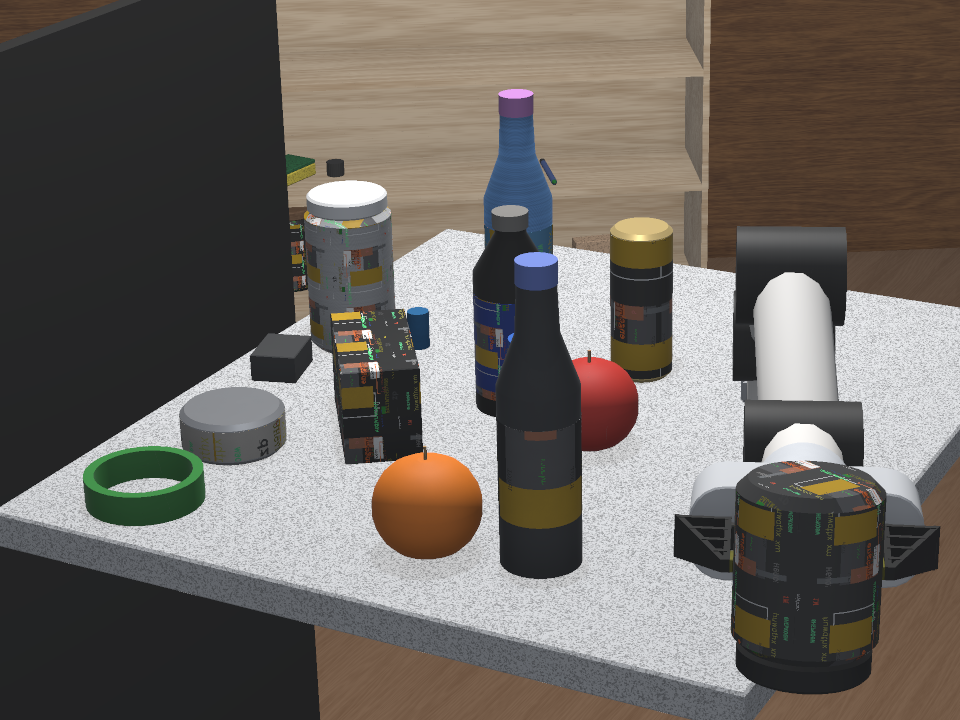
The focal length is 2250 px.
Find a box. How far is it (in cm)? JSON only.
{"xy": [376, 386], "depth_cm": 176.3}
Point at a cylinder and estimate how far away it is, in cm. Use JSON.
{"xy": [419, 327], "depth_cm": 199.6}
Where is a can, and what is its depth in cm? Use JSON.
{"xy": [233, 425], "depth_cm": 177.7}
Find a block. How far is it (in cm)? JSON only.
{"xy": [281, 358], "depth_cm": 193.4}
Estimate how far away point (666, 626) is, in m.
1.533
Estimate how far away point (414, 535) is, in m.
1.595
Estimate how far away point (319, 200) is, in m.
1.954
